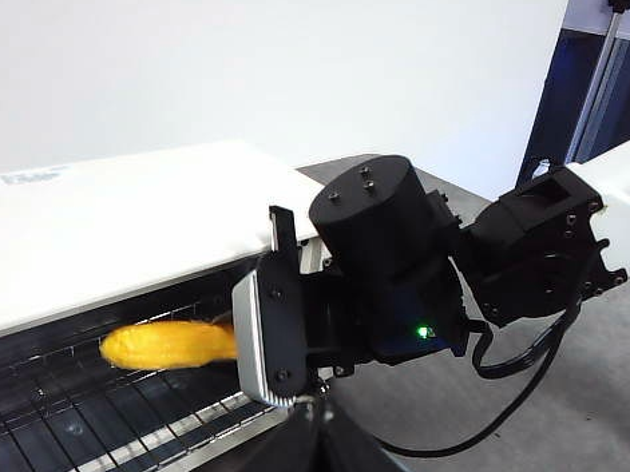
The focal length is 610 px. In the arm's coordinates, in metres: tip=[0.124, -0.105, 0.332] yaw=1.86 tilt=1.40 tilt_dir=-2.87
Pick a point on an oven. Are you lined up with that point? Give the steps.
Oven: at (55, 227)
Spot straight below the gripper: below the picture
Gap right in the picture ≈ -0.172 m
Gap up in the picture ≈ 0.294 m
Picture right, in the arm's axes = (cos(yaw), sin(yaw)) = (cos(1.86), sin(1.86)) = (-0.285, 0.958)
Picture up, in the arm's axes = (-sin(yaw), cos(yaw)) = (-0.958, -0.285)
Move = gap right × picture right + gap up × picture up = -0.172 × (-0.285, 0.958) + 0.294 × (-0.958, -0.285) = (-0.233, -0.249) m
Goal = tip + move = (0.124, -0.105) + (-0.233, -0.249) = (-0.109, -0.354) m
Distance to move = √((-0.233)² + (-0.249)²) = 0.341 m
Lined up (within 0.02 m)? 0.341 ≥ 0.02, so no
